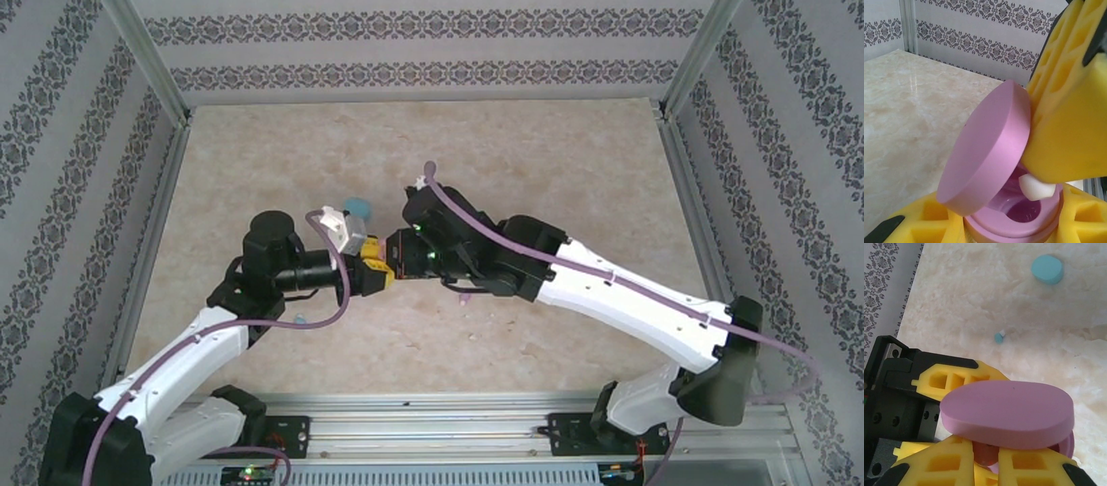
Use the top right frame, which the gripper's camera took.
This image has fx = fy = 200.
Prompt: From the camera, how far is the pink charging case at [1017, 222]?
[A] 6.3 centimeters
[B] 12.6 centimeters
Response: A

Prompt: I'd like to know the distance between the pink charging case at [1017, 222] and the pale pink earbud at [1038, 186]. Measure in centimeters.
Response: 1.3 centimeters

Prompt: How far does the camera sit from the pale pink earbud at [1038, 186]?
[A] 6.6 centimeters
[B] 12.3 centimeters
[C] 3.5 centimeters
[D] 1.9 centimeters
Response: A

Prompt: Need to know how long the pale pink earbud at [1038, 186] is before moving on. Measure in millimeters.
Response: 13 millimeters

